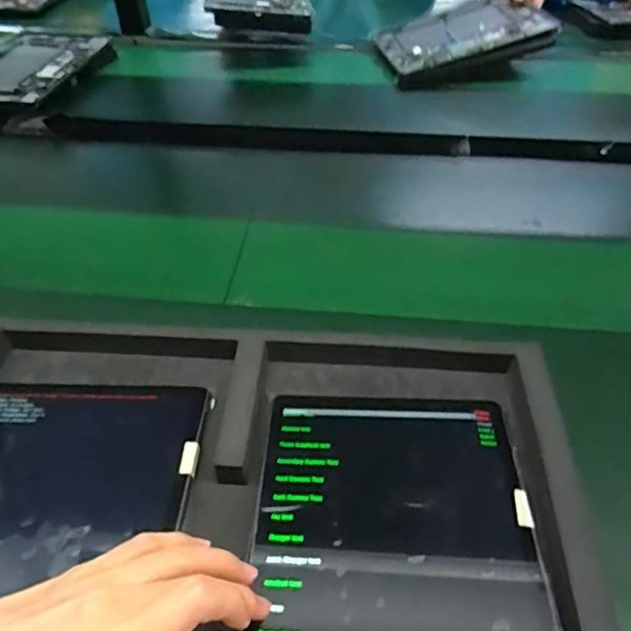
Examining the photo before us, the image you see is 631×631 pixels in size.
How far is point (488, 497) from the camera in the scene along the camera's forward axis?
1.147 feet

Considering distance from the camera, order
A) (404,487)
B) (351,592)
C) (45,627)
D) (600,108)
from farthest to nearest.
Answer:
1. (600,108)
2. (404,487)
3. (351,592)
4. (45,627)

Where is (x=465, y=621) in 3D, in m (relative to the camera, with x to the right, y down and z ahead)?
(0.079, 0.162, 0.299)

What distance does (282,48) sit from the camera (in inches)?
39.91

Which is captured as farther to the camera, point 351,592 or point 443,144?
point 443,144

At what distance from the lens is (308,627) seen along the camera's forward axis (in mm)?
299

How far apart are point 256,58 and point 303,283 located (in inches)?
25.90

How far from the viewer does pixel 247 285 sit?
53.2cm

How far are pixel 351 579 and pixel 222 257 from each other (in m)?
0.333

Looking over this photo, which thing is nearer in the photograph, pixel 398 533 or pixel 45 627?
pixel 45 627

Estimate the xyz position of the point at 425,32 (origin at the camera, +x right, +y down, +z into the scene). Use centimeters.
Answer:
(18.0, -46.5, 92.3)

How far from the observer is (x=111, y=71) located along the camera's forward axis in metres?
0.919

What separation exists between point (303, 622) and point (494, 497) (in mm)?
137

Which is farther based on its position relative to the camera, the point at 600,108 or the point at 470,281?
the point at 600,108

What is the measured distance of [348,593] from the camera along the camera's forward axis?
0.311 meters

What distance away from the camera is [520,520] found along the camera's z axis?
0.341 meters

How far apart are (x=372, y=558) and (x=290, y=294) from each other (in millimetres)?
263

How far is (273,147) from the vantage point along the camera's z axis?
741mm

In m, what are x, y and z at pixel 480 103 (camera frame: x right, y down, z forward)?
(0.253, -0.325, 0.862)

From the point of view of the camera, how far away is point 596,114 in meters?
0.824

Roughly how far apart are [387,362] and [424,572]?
164 millimetres

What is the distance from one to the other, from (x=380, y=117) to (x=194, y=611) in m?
0.795

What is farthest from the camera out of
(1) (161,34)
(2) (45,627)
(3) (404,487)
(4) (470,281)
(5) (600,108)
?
(1) (161,34)
